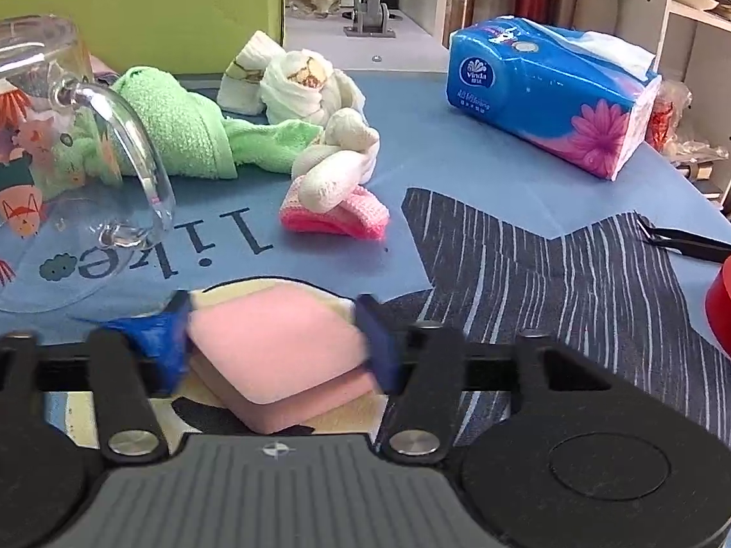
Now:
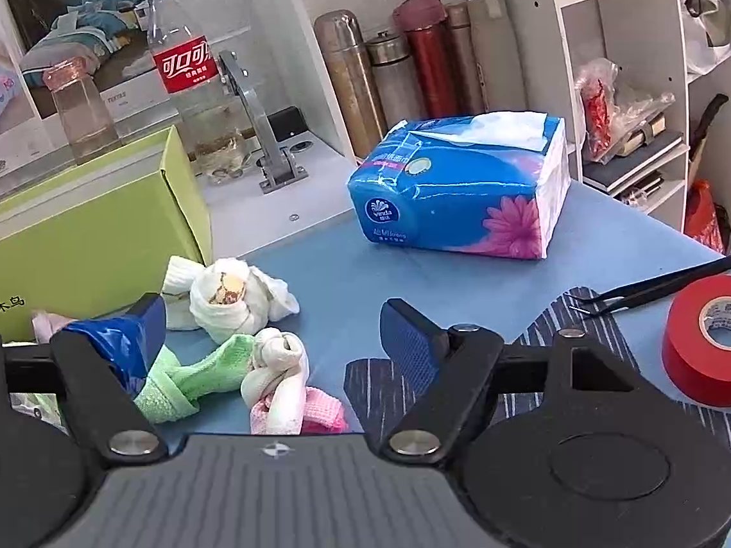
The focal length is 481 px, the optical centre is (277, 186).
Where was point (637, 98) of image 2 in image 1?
[695, 138]
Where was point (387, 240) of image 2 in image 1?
[468, 107]
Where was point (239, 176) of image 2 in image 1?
[322, 17]
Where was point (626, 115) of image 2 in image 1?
[681, 146]
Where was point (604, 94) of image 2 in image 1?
[671, 115]
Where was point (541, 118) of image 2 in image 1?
[650, 56]
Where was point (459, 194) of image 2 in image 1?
[560, 81]
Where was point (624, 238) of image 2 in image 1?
[683, 201]
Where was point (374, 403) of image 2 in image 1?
[432, 229]
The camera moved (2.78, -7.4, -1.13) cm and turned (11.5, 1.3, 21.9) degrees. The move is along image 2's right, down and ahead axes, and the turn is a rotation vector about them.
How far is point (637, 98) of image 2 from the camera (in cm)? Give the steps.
In image 1: (695, 138)
Lens distortion: too large to triangulate
Depth by eye ≈ 64.8 cm
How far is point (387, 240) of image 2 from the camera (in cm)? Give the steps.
In image 1: (468, 107)
Lens distortion: too large to triangulate
Depth by eye ≈ 32.8 cm
